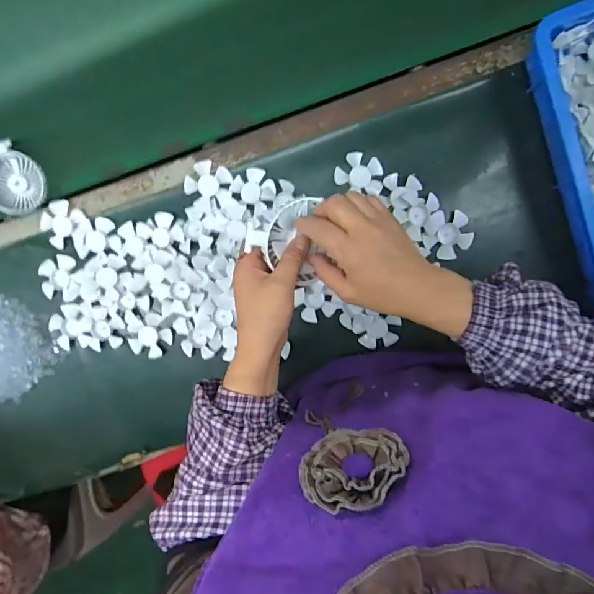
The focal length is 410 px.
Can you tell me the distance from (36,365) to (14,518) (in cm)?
39.4

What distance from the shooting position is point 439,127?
0.62m

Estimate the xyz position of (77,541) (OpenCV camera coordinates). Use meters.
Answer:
(-0.560, 0.623, 1.049)

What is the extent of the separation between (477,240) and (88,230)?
0.62m

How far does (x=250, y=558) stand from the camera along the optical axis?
25.4cm

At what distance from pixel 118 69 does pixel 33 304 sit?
16.82 inches

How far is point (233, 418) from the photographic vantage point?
388 millimetres

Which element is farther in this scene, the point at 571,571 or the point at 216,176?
the point at 216,176

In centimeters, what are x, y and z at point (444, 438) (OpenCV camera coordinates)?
(10.4, 10.0, 29.2)

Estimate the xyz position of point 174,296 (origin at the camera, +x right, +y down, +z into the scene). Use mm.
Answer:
(-196, 0, 660)

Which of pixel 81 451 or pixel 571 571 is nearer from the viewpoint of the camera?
pixel 571 571

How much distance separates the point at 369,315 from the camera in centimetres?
63.7

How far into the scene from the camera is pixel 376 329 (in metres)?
0.65

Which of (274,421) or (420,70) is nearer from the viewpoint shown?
(274,421)

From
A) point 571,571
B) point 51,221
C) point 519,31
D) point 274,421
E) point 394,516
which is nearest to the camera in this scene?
point 571,571

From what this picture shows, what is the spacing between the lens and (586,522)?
0.738 ft

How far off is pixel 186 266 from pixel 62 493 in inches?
30.54

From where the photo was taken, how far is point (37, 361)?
70.7 cm

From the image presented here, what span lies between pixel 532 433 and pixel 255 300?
251mm

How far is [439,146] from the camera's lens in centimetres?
62.5

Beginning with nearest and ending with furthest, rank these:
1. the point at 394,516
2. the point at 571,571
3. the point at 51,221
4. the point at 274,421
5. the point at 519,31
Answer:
the point at 571,571
the point at 394,516
the point at 274,421
the point at 519,31
the point at 51,221

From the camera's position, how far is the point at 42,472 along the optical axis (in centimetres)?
73.7

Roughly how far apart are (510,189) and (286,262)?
42.6 centimetres
